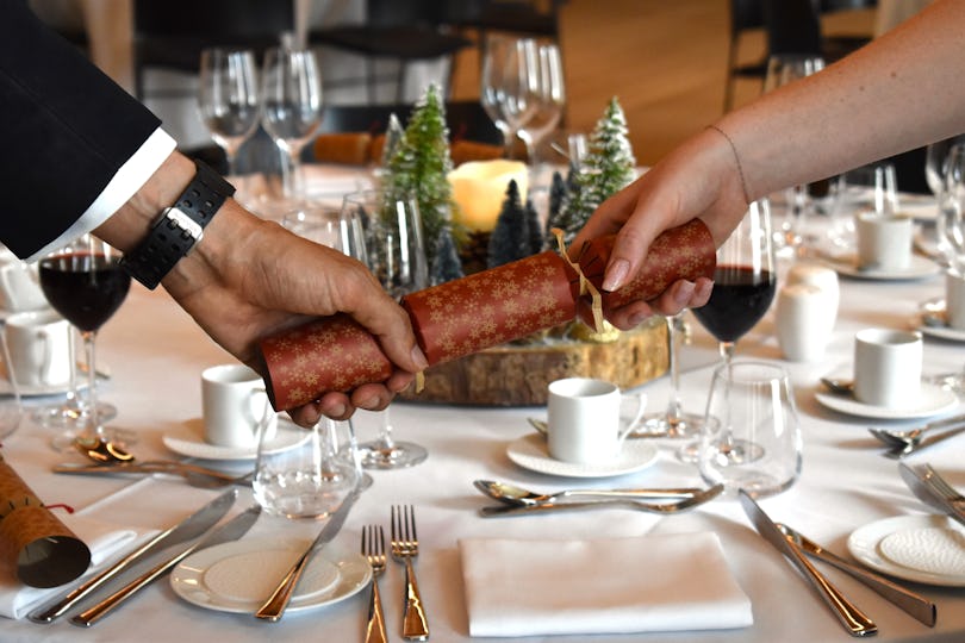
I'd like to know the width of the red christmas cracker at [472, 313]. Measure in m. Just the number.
0.05
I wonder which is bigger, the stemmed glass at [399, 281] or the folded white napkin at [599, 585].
stemmed glass
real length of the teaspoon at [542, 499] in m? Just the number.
0.17
